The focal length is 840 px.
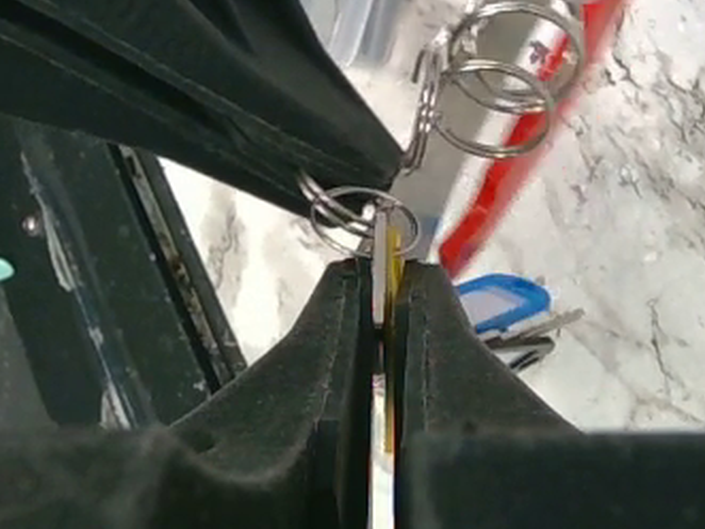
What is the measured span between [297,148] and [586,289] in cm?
21.0

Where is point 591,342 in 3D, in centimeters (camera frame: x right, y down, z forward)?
(9.3, 3.0, 32.5)

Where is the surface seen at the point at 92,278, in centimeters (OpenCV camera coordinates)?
(-14.6, 0.7, 49.3)

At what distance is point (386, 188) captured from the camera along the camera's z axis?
6.22 inches

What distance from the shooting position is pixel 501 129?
0.165 meters

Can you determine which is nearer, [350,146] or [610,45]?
[350,146]

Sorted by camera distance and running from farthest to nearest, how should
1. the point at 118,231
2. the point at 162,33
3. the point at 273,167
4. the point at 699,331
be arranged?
the point at 118,231 → the point at 699,331 → the point at 273,167 → the point at 162,33

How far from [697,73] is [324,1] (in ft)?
0.549

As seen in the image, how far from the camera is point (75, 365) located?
504 millimetres

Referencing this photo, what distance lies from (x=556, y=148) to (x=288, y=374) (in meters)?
0.254

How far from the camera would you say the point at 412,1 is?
0.356 m

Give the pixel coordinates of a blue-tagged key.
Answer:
(501,301)

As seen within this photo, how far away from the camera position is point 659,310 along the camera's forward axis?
307mm

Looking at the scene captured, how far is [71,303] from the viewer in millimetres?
502

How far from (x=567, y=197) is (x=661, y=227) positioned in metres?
0.039

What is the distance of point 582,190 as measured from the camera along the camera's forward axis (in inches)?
12.60

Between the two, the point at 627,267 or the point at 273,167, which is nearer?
the point at 273,167

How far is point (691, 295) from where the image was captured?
0.300 metres
